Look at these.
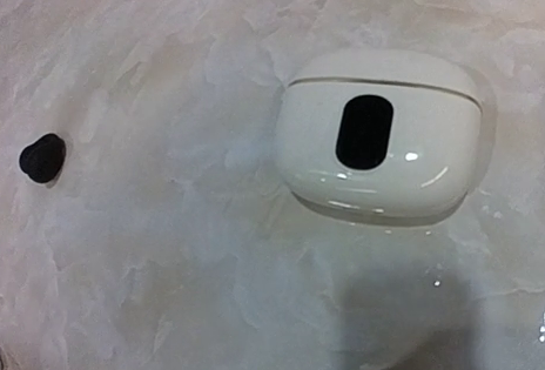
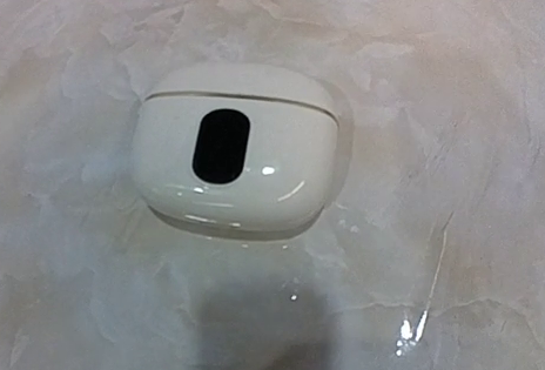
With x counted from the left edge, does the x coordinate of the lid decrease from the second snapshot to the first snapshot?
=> No.
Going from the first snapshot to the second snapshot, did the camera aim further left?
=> No.
